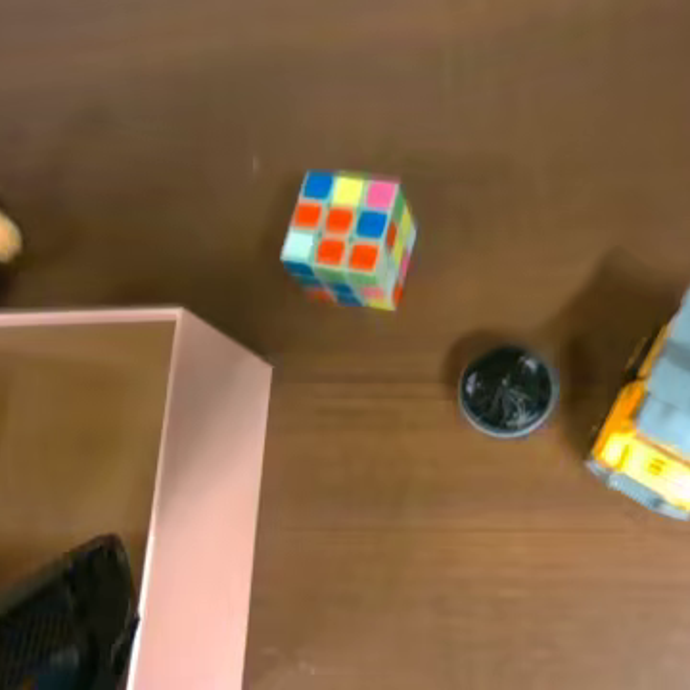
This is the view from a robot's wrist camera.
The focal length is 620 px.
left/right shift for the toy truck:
right: 10.9 centimetres
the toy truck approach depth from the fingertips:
16.0 centimetres
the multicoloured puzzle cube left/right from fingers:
left: 4.6 centimetres
